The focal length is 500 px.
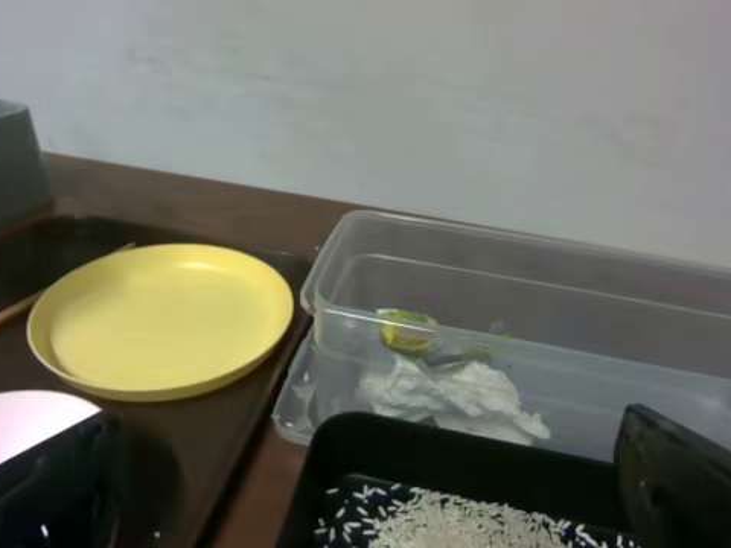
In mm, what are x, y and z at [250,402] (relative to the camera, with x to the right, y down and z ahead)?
(-74, 83, 319)

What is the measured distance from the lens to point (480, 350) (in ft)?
0.863

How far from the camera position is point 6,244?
456 mm

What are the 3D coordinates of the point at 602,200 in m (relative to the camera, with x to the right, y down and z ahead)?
(0.267, -0.083, 0.557)

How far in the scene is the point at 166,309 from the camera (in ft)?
1.285

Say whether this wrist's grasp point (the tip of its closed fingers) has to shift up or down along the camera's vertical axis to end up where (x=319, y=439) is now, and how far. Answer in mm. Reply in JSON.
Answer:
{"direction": "down", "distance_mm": 52}

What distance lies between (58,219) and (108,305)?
0.600 ft

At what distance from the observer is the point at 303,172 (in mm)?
616

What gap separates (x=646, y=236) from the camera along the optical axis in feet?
1.859

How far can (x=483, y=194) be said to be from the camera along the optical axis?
58.2cm

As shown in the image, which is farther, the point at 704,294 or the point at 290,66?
the point at 290,66

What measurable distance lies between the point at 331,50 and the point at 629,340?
414mm

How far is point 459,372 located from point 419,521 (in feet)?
0.265

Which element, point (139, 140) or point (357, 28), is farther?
point (139, 140)

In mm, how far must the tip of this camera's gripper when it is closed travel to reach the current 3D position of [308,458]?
165

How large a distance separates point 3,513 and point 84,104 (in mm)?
693

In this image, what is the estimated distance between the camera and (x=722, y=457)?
0.070m

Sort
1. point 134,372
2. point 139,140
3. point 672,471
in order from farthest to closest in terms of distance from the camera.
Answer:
point 139,140
point 134,372
point 672,471

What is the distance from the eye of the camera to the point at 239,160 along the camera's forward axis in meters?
0.626

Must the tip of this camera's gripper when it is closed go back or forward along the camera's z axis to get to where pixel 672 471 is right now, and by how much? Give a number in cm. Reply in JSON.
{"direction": "back", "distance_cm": 2.0}

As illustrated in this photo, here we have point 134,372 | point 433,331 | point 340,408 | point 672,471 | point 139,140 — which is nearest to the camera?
point 672,471

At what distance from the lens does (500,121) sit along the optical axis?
0.538m

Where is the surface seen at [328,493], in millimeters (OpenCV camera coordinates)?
(-20, 120, 269)

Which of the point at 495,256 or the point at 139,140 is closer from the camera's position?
the point at 495,256

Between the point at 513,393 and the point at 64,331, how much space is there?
31.2 centimetres

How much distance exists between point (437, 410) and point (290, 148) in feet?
1.370

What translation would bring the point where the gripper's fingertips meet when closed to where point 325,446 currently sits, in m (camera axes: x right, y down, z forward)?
(-0.021, 0.058, 0.170)
